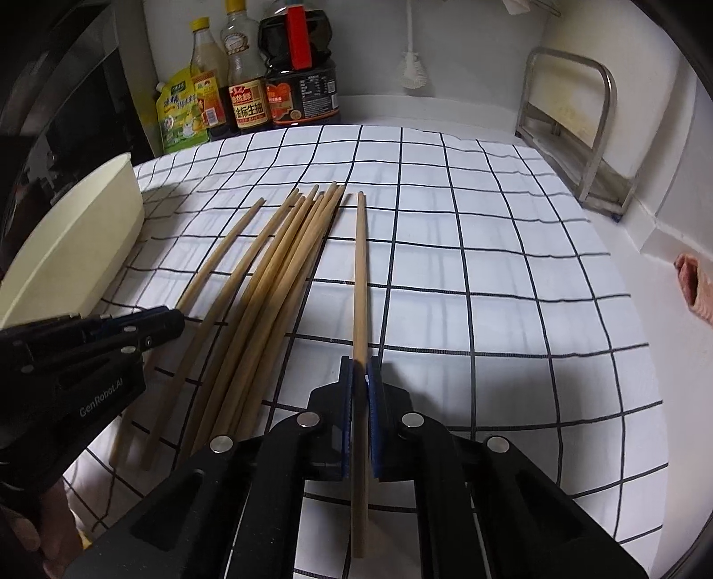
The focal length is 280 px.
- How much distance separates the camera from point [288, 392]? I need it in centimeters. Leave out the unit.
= 12.6
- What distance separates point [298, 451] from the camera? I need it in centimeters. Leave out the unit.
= 6.3
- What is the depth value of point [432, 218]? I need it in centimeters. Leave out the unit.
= 19.5
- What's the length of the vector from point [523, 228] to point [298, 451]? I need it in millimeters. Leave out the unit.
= 210
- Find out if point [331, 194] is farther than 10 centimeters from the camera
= Yes.
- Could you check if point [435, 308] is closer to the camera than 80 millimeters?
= No.
